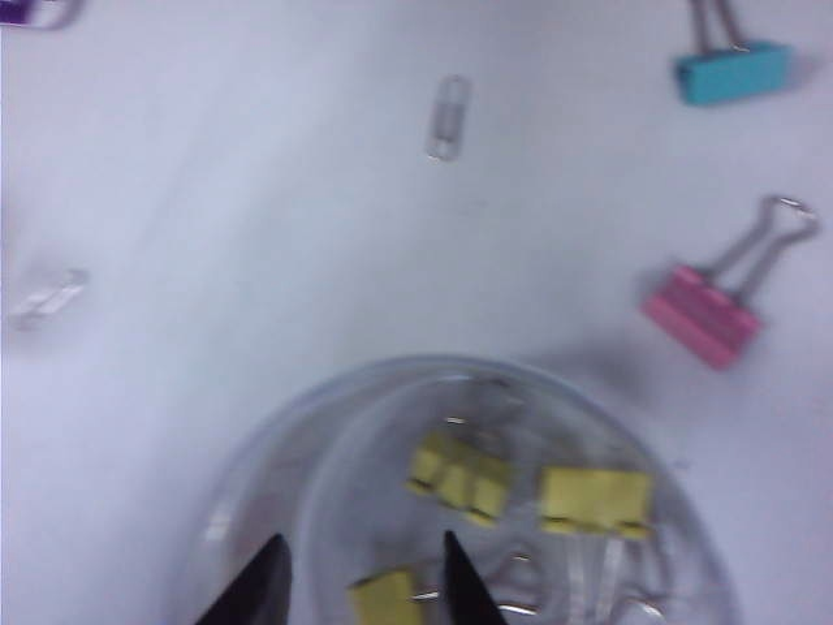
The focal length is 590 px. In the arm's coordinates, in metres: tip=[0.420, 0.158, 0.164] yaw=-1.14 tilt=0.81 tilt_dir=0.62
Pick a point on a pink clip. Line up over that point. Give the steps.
Pink clip: at (703, 317)
Going straight down, the gripper lands at: (444, 508)
Offset right in the image ≈ 0.068 m
Offset up in the image ≈ 0.050 m
Image right, in the arm's axes = (cos(yaw), sin(yaw)) = (cos(-1.14), sin(-1.14)) = (0.418, -0.909)
Image up, in the arm's axes = (-sin(yaw), cos(yaw)) = (0.909, 0.418)
Move = offset right × image right + offset up × image up = 0.068 × (0.418, -0.909) + 0.050 × (0.909, 0.418) = (0.074, -0.041) m
Goal = tip + move = (0.420, 0.158) + (0.074, -0.041) = (0.494, 0.117) m
Distance to move = √(0.074² + (-0.041)²) = 0.085 m
Lined up to begin with (within 0.02 m)? 0.085 ≥ 0.02, so no
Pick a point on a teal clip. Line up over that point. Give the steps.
Teal clip: at (732, 72)
Going straight down, the gripper lands at: (444, 508)
Offset right in the image ≈ 0.079 m
Offset up in the image ≈ 0.115 m
Image right, in the arm's axes = (cos(yaw), sin(yaw)) = (cos(-1.14), sin(-1.14)) = (0.418, -0.909)
Image up, in the arm's axes = (-sin(yaw), cos(yaw)) = (0.909, 0.418)
Move = offset right × image right + offset up × image up = 0.079 × (0.418, -0.909) + 0.115 × (0.909, 0.418) = (0.138, -0.024) m
Goal = tip + move = (0.420, 0.158) + (0.138, -0.024) = (0.558, 0.134) m
Distance to move = √(0.138² + (-0.024)²) = 0.140 m
Lined up to begin with (within 0.02 m)? 0.140 ≥ 0.02, so no
